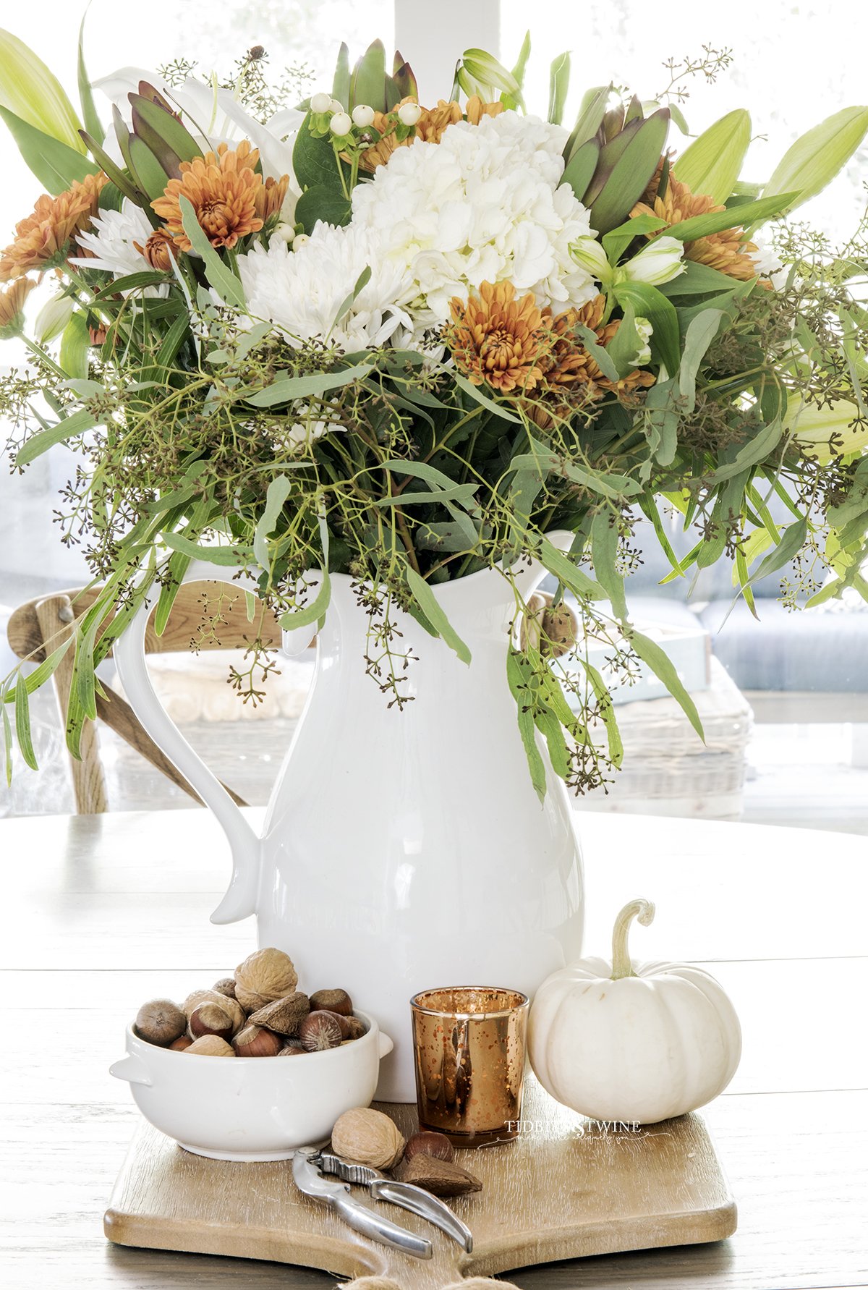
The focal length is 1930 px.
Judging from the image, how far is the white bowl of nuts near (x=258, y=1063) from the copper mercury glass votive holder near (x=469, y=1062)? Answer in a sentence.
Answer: The white bowl of nuts near (x=258, y=1063) and the copper mercury glass votive holder near (x=469, y=1062) sit about 0.115 m from each other.
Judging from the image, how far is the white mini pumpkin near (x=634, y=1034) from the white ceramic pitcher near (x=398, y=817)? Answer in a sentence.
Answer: The white mini pumpkin near (x=634, y=1034) and the white ceramic pitcher near (x=398, y=817) sit about 0.179 m from each other.
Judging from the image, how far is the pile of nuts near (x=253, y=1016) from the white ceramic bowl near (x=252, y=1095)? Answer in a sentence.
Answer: The pile of nuts near (x=253, y=1016) and the white ceramic bowl near (x=252, y=1095) sit about 0.045 m from each other.
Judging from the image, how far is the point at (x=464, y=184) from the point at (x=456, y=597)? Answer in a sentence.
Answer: The point at (x=464, y=184) and the point at (x=456, y=597) sit about 0.231 m from each other.
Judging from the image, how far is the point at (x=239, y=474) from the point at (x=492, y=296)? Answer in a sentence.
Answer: The point at (x=239, y=474) and the point at (x=492, y=296) sit about 0.158 m from each other.
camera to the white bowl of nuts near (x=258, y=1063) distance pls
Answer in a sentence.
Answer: Looking through the camera, the white bowl of nuts near (x=258, y=1063) is about 0.998 m away.
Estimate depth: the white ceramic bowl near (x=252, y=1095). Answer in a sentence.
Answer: As far as I can tell, the white ceramic bowl near (x=252, y=1095) is 1.003 m from the camera.
